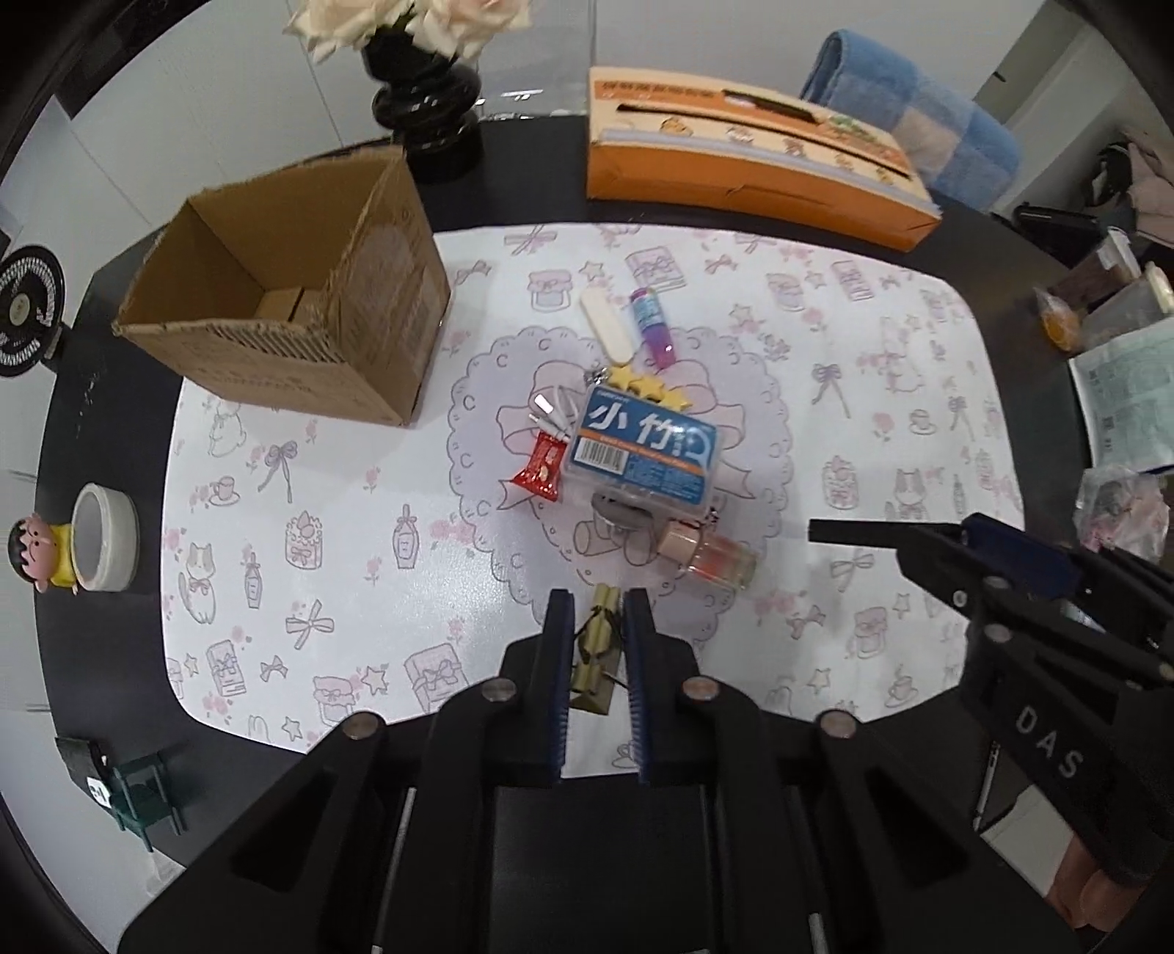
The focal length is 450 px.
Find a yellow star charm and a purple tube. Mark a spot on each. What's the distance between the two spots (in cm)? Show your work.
Yellow star charm: at (650, 386), depth ≈ 28.2 cm
Purple tube: at (654, 327), depth ≈ 28.2 cm
Gap across the image ≈ 4.0 cm
Depth gap = 28.2 - 28.2 = 0.0 cm
Total distance = sqrt(gap across the image^2 + depth gap^2) = sqrt(4.0^2 + 0.0^2) = 4.0 cm
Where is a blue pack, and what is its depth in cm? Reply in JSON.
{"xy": [643, 448], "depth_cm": 24.0}
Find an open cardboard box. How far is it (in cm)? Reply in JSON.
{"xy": [294, 294], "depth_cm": 28.6}
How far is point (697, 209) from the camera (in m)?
0.328
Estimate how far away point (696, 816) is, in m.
0.241
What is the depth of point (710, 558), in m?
0.256
